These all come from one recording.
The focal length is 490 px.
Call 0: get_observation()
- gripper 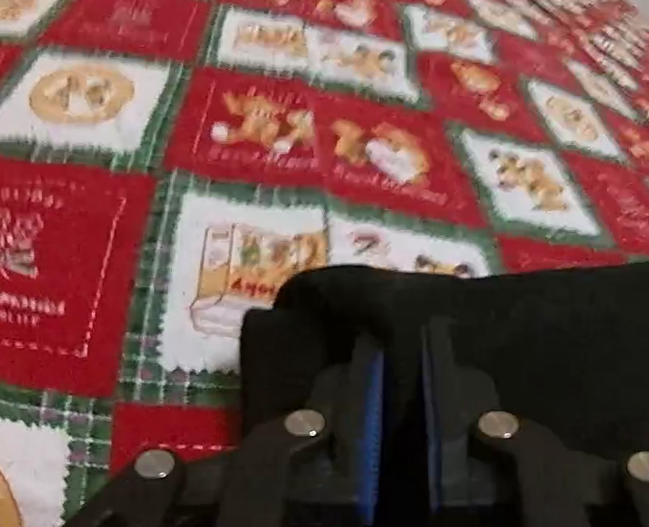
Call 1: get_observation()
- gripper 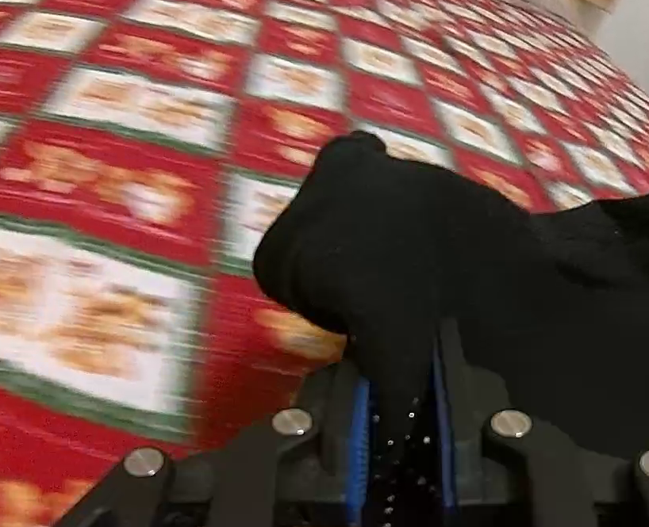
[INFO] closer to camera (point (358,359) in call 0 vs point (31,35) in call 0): point (358,359) in call 0
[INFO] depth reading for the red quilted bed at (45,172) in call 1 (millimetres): 257
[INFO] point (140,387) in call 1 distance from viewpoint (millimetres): 194
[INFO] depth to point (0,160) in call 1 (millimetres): 249
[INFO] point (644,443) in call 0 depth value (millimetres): 135
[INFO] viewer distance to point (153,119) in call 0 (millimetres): 210
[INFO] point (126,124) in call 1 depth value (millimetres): 312
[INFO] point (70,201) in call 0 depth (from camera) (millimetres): 168
